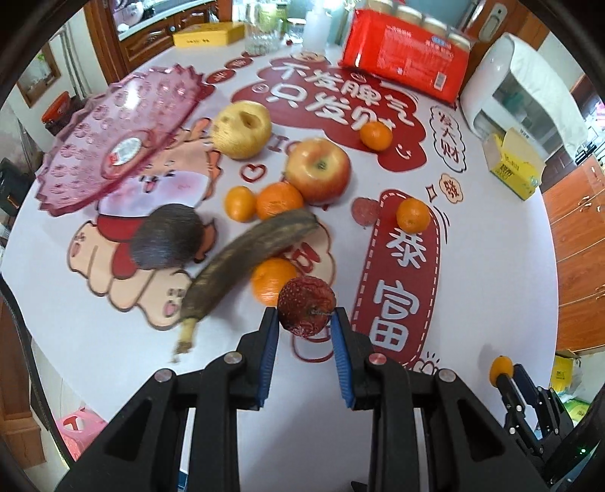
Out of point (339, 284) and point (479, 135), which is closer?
point (339, 284)

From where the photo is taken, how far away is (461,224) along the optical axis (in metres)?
0.273

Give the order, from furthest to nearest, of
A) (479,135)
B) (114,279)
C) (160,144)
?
(479,135), (114,279), (160,144)

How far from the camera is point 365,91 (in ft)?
1.140

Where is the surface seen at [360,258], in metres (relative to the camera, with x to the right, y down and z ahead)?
(0.062, 0.002, 0.235)

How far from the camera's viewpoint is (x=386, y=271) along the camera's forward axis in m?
0.234

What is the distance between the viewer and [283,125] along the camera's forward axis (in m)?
0.283

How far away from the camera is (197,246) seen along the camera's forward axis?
7.36 inches

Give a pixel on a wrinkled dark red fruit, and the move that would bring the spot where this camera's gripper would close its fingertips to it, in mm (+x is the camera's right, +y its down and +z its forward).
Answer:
(307, 305), offset (3, -9, -12)

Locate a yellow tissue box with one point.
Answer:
[510, 166]

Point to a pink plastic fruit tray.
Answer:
(113, 139)

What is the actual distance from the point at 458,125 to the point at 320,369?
1.816 feet

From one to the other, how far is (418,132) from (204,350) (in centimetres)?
44.2

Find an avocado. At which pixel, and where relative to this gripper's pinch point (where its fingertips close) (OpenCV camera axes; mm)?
(168, 236), offset (-109, -51, 38)

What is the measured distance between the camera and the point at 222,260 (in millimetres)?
184

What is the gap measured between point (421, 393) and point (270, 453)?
0.616ft

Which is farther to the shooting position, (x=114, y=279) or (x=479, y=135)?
(x=479, y=135)

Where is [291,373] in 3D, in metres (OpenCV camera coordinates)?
(-0.009, 0.106, 0.192)

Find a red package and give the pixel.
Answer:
(408, 56)

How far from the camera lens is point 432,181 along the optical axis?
11.41 inches

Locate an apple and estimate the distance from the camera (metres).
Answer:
(317,169), 0.206 metres

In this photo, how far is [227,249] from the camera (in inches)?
7.45

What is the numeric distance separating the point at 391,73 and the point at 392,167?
0.273 m
